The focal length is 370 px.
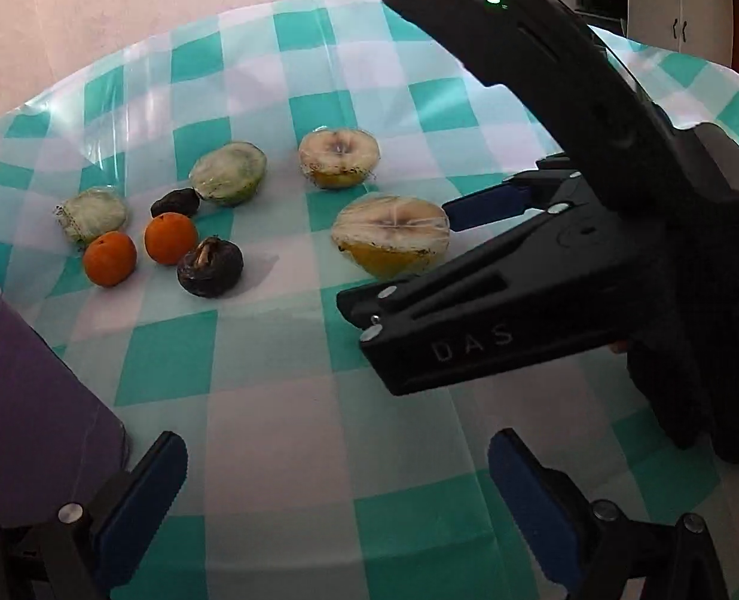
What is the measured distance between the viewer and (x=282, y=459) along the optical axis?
0.425 ft

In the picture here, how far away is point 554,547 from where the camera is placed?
0.201ft

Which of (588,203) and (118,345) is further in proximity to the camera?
(118,345)

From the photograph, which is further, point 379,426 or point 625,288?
point 379,426

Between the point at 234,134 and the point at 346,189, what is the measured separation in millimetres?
122

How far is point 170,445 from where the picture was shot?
0.089 meters

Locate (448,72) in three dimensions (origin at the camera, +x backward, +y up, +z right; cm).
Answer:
(-30.8, 22.5, 8.1)

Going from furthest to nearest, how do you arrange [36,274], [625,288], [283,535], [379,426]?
[36,274] → [379,426] → [283,535] → [625,288]

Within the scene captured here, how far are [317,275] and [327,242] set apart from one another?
0.031m

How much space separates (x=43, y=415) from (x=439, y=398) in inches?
5.96

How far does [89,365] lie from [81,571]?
0.170m

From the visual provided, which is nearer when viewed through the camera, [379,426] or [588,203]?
[588,203]

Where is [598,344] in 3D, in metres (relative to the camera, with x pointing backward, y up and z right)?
(-0.072, -0.009, 0.052)

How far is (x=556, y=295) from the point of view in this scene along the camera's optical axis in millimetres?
72

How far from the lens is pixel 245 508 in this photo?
0.376 ft

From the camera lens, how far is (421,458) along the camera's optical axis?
128mm

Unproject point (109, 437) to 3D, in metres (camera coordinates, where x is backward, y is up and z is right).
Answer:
(-0.117, -0.055, -0.107)

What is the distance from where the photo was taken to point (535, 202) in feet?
0.554

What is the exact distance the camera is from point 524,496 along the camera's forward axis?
0.080 meters

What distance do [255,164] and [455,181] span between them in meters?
0.158

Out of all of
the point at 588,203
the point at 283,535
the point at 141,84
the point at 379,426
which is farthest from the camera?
the point at 141,84

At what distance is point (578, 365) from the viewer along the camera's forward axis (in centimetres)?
15.3

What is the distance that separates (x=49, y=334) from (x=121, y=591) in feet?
0.624
